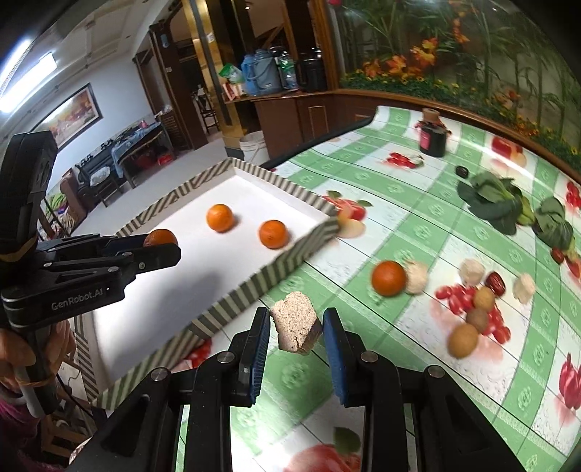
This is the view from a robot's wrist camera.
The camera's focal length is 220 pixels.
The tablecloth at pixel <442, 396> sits 5.0 cm from the camera.
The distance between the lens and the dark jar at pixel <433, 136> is 31.1 cm.
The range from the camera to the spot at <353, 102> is 105.2 cm.
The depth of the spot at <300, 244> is 20.4 cm.
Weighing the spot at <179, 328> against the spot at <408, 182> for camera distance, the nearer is the spot at <179, 328>.
